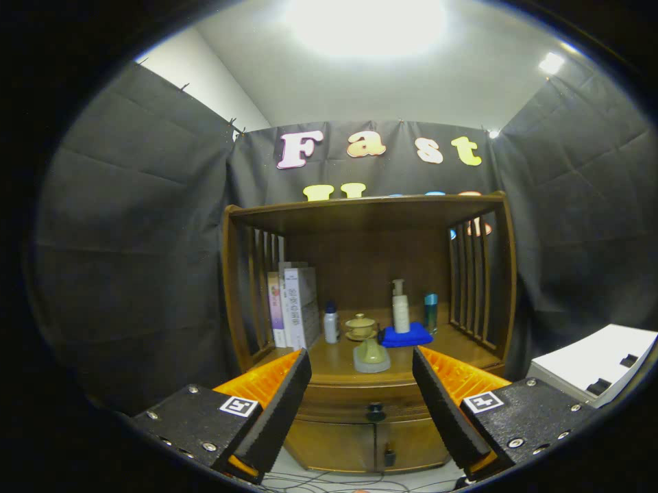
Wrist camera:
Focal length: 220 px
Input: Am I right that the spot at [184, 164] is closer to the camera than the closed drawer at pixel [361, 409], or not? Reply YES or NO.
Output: NO
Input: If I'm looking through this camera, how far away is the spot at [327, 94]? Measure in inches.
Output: Depth: 88.8 inches.
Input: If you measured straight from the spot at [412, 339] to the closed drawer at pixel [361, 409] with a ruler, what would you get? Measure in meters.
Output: 0.254 meters
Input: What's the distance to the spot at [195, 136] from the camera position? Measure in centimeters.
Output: Its depth is about 100.3 centimeters.
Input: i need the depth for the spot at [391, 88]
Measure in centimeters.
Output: 196.9 centimeters.
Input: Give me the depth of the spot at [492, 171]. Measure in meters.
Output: Roughly 1.144 meters from the viewpoint.
